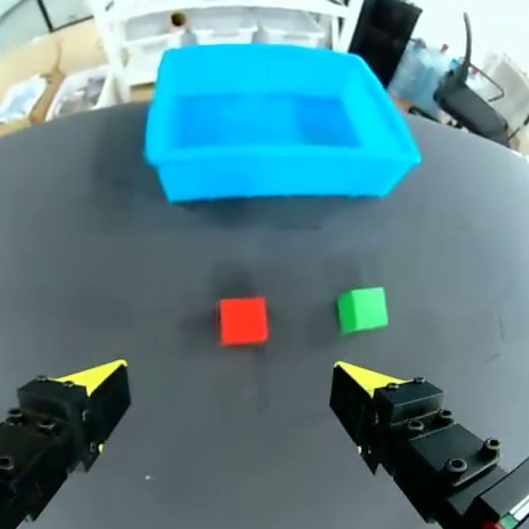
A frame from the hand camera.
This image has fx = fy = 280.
Reading the picture like a line of English text, which of the red cube at x=243, y=320 or the green cube at x=363, y=311 would you reach first?
Answer:
the red cube
If the robot turns its camera a little to the right, does the green cube at x=363, y=311 move toward the middle of the view?
Answer:
yes
